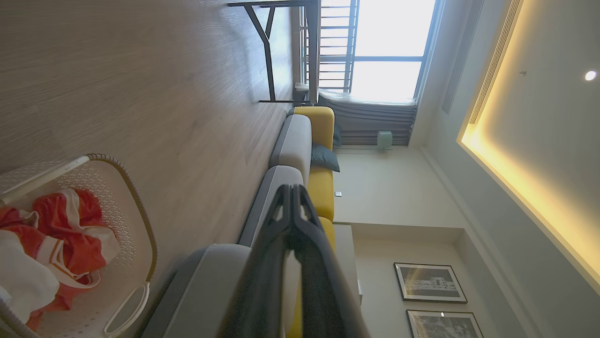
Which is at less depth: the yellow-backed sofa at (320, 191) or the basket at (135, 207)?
The basket.
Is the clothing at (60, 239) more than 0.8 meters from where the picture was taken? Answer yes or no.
No.
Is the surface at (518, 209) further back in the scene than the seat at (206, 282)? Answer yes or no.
Yes.
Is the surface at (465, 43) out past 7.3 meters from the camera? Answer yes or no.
No.
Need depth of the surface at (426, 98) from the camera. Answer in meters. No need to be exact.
3.6 meters.
